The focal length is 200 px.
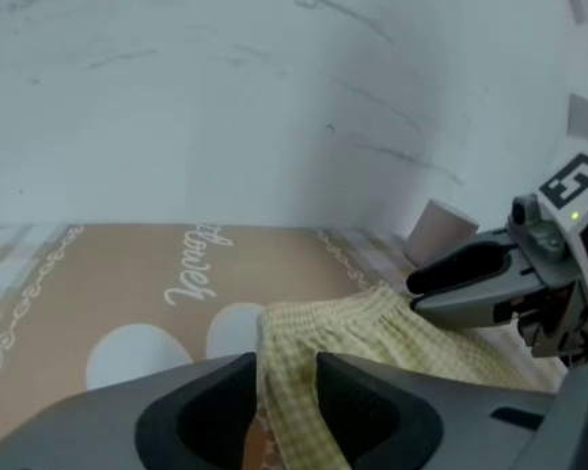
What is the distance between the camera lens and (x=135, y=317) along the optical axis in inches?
4.37

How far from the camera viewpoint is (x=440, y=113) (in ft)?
0.905

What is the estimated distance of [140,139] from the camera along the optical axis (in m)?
0.175

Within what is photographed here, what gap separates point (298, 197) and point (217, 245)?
0.122 meters

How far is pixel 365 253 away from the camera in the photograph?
271mm

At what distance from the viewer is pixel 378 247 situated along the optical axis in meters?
0.295

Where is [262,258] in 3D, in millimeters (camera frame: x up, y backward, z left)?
(-24, -206, 32)

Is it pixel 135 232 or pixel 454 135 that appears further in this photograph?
pixel 454 135

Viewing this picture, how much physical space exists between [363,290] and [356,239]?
0.116m

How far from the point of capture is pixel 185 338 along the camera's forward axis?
0.361 feet

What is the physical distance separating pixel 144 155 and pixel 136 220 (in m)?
0.078

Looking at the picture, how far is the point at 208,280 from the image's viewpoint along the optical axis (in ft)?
0.528

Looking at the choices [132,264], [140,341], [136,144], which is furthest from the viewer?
[136,144]

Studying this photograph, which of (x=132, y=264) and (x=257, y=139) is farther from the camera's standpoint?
(x=257, y=139)

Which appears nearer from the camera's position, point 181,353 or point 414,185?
point 181,353

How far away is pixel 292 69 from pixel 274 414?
0.984ft

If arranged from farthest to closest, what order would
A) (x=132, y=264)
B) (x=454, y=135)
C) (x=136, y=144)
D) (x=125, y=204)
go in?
(x=454, y=135) > (x=125, y=204) > (x=136, y=144) > (x=132, y=264)

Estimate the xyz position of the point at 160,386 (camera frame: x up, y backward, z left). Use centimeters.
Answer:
(-5.0, -5.0, 4.5)

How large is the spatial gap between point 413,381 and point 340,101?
273 millimetres

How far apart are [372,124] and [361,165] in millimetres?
57

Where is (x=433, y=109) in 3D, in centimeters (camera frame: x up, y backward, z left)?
(20.3, -26.8, -22.0)

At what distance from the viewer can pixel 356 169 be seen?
27.9cm

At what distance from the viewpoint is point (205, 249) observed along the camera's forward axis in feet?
0.645
